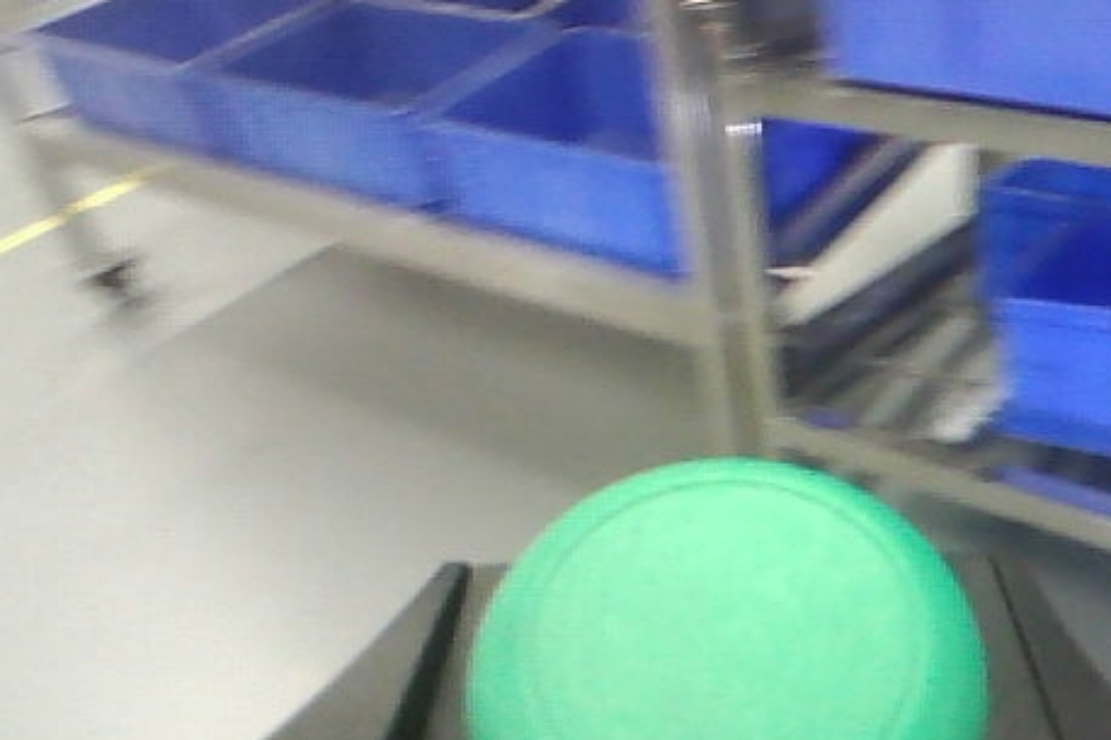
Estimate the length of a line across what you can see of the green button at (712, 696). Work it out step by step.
Physical span ≈ 3.6 cm
Edges: (469, 696), (986, 696)
Span in the image = 986 − 469 = 517 px
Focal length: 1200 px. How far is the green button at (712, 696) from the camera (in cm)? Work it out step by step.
Depth = focal length × physical span / span in the image = 1200 × 3.6 / 517 = 8.4 cm
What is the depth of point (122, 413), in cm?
200.0
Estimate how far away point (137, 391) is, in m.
2.053
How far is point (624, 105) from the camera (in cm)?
171.8
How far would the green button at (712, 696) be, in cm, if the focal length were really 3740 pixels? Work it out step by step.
Depth = focal length × physical span / span in the image = 3740 × 3.6 / 517 = 26.0 cm
